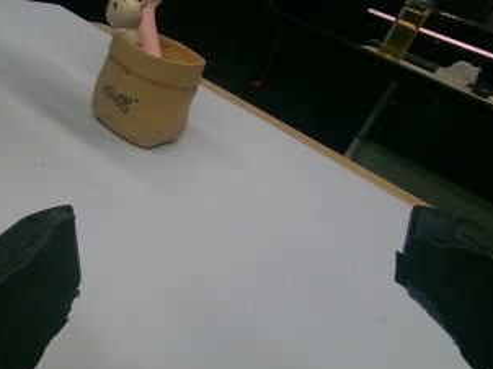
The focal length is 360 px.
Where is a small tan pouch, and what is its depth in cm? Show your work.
Location: (146, 85)
Edges: (100, 74), (190, 104)
Size in the image = sqrt((190 - 100)**2 + (104 - 74)**2) = 95 px
Real size ~ 7.7 cm
Distance = focal length * real size / size in the image = 360 * 7.7 / 95 = 29.2 cm
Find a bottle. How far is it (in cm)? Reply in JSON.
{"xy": [397, 41], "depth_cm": 111.3}
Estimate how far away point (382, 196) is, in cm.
38.6
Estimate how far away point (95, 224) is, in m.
0.21
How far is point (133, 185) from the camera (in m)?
0.25
